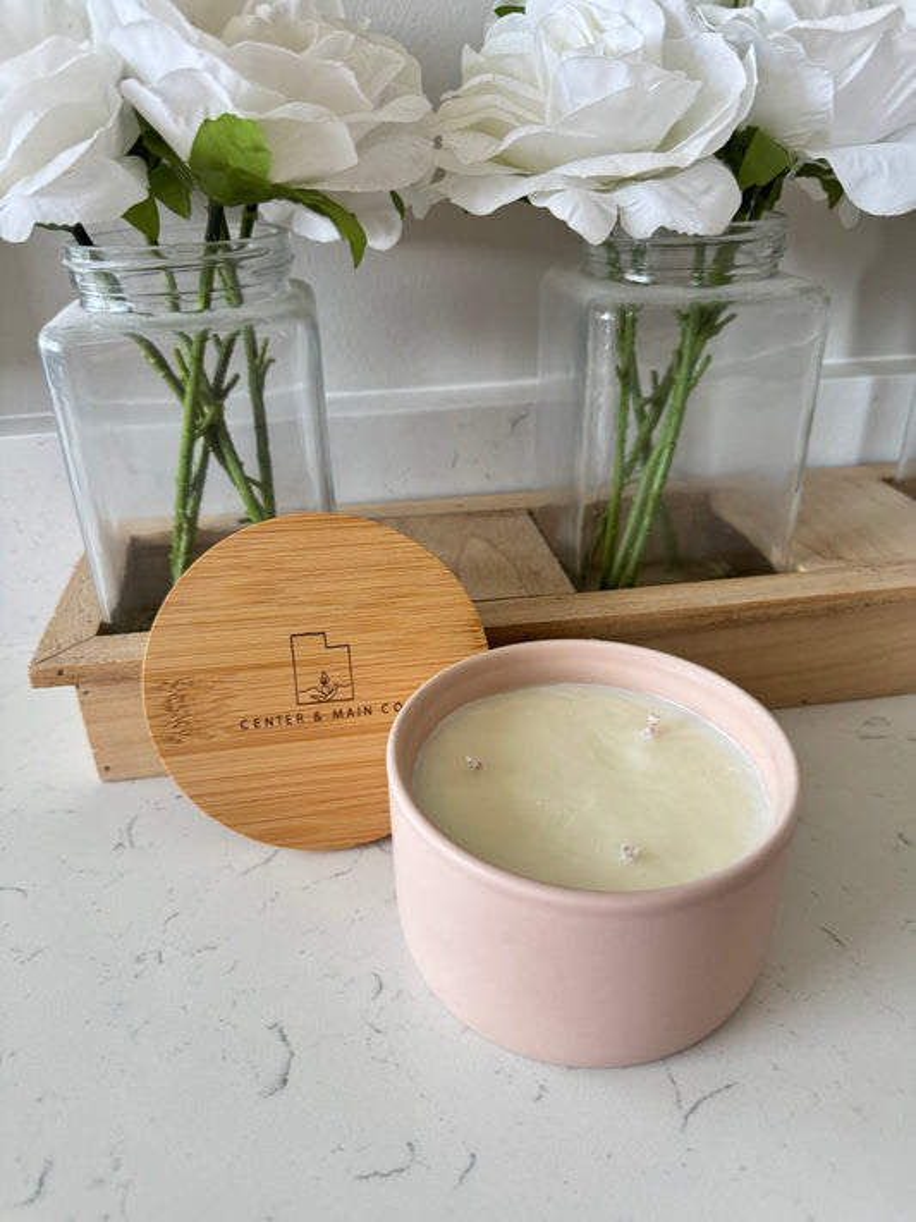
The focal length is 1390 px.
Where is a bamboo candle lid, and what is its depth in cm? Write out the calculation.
Location: (298, 672)
Opposite edges: (212, 813), (387, 528)
Apparent span = √((387 − 212)² + (813 − 528)²) = 334 px
Physical span ≈ 10.3 cm
Depth = focal length × physical span ÷ apparent span = 1390 × 10.3 ÷ 334 = 42.9 cm
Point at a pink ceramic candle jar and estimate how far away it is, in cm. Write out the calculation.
Location: (571, 934)
Opposite edges: (554, 641), (612, 1064)
Apparent span = √((612 − 554)² + (1064 − 641)²) = 427 px
Physical span ≈ 11.0 cm
Depth = focal length × physical span ÷ apparent span = 1390 × 11.0 ÷ 427 = 35.8 cm
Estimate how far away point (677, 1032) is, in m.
0.367
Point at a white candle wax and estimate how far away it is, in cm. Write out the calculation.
Location: (590, 788)
Opposite edges: (415, 767), (765, 808)
Apparent span = √((765 − 415)² + (808 − 767)²) = 352 px
Physical span ≈ 9.8 cm
Depth = focal length × physical span ÷ apparent span = 1390 × 9.8 ÷ 352 = 38.7 cm
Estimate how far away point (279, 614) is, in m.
0.424
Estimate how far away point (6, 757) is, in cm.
49.7
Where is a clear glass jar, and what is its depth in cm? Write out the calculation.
Location: (184, 404)
Opposite edges: (143, 628), (212, 243)
Apparent span = √((212 − 143)² + (628 − 243)²) = 391 px
Physical span ≈ 12.6 cm
Depth = focal length × physical span ÷ apparent span = 1390 × 12.6 ÷ 391 = 44.8 cm
